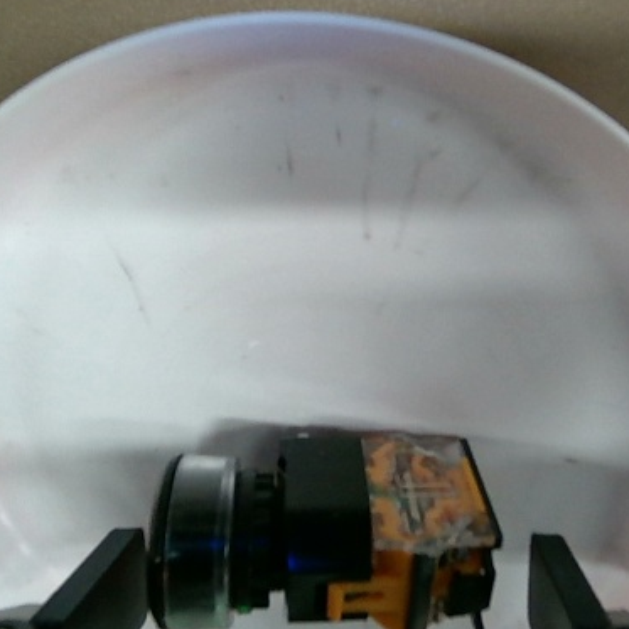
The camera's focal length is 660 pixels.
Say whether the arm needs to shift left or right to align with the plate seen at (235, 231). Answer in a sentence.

To grasp the plate, the jaws have to slide left.

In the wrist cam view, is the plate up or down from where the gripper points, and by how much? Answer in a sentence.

On the wrist cam picture, the plate is away from where the fingers aim, vertically, by 79 millimeters up.

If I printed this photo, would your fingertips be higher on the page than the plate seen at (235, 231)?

No.

